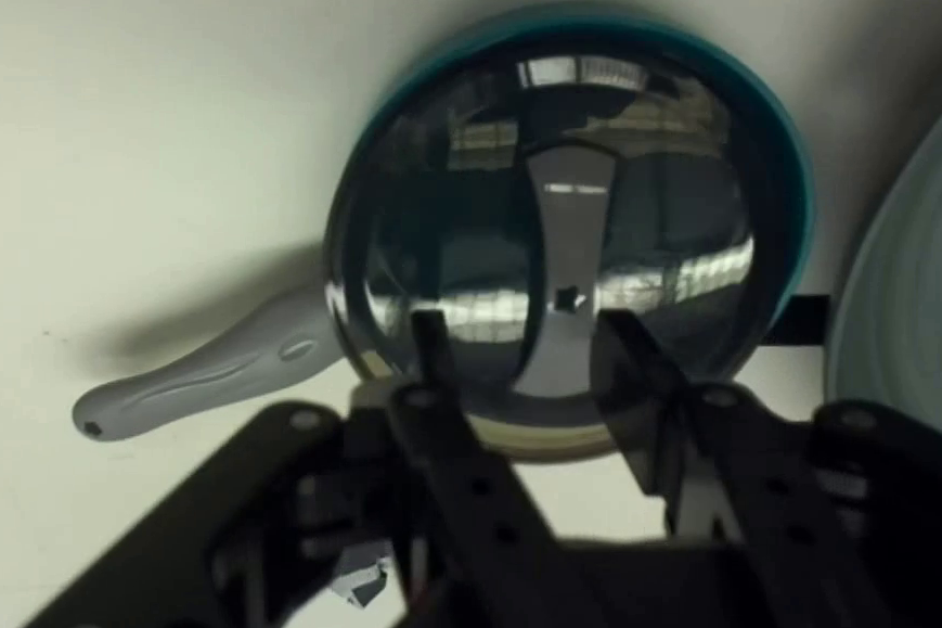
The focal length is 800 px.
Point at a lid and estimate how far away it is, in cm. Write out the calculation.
Location: (557, 175)
Edges: (373, 123), (761, 333)
Span in the image = sqrt((761 - 373)^2 + (333 - 123)^2) = 441 px
True span: about 10.9 cm
Distance from the camera = focal length * true span / span in the image = 800 * 10.9 / 441 = 19.8 cm
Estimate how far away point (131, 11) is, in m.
0.209
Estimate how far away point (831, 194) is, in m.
0.213
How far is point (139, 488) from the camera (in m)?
0.295
